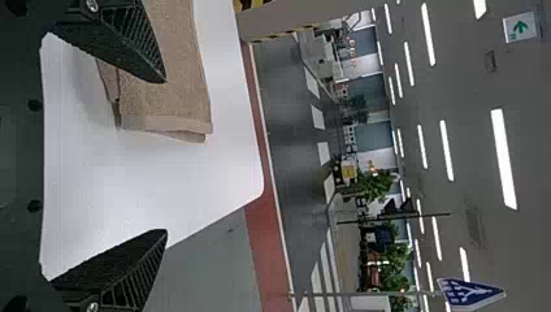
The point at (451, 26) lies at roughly 4.57 m from the camera.
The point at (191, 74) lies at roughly 0.38 m from the camera.
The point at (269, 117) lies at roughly 3.55 m from the camera.
